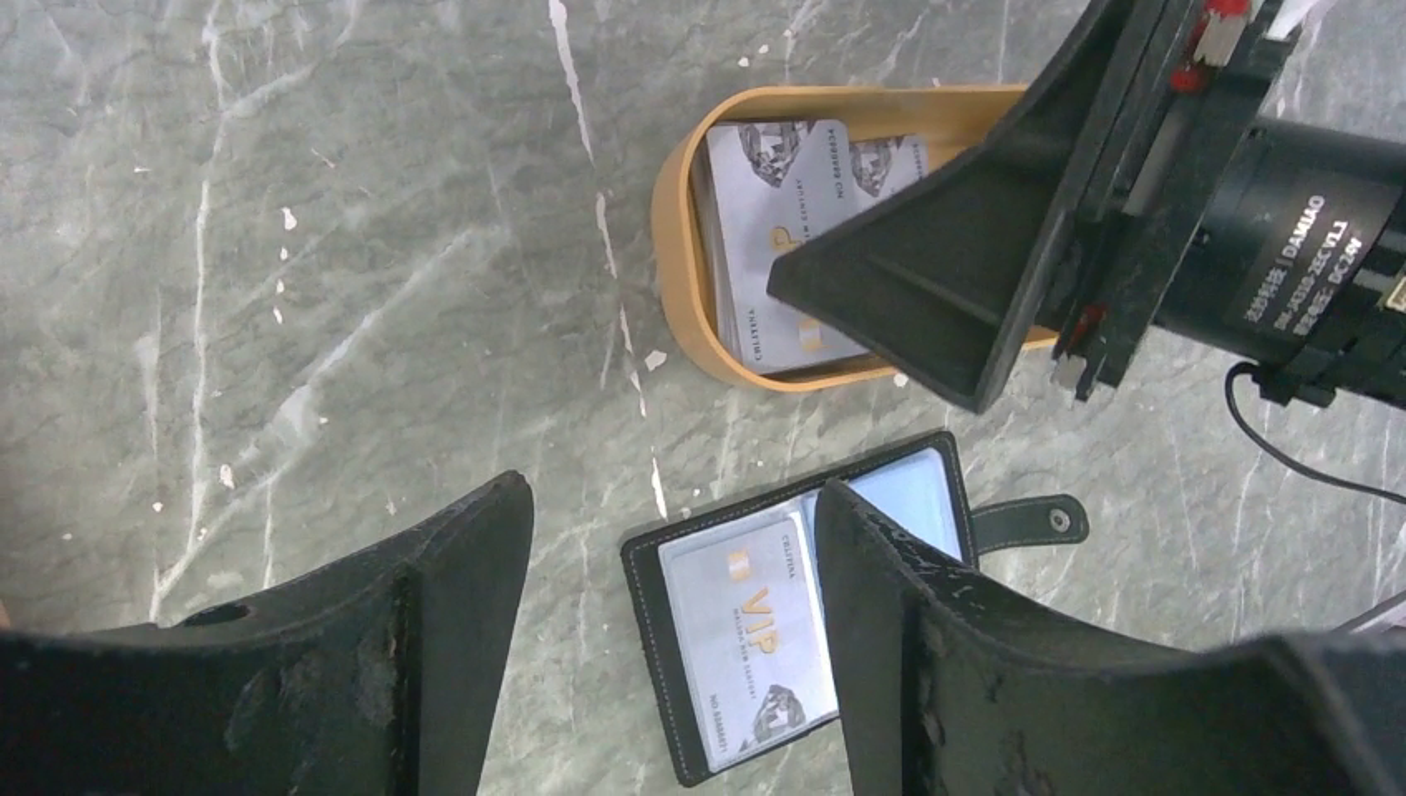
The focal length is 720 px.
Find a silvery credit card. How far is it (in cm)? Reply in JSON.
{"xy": [740, 567], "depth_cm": 27.8}
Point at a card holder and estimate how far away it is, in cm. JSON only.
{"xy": [1042, 521], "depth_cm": 31.3}
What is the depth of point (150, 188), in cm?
21.0
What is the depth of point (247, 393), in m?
0.222
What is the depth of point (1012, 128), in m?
0.161
